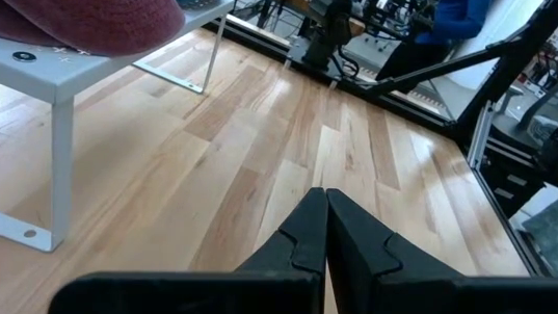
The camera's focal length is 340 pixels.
Estimate how far from the lens the point at (x=325, y=93) is. Measure in cm. about 68.9 cm
Camera-wise, the point at (x=42, y=161) or the point at (x=213, y=11), which is closer? the point at (x=42, y=161)
Distance, the point at (x=492, y=66) to the point at (x=309, y=271)? Measure in cm. about 92.5 cm
Checking: how far is the point at (x=309, y=271) from my camera right now? Measure in cm. about 5.9 cm
Does the gap between the lens and the point at (x=499, y=144) exceed 200 cm? no
Which is closest to the camera between the point at (x=103, y=149) and the point at (x=492, y=66)? the point at (x=103, y=149)
From the point at (x=499, y=144), how far is the point at (x=103, y=149)? Measure in cm. about 82.3 cm
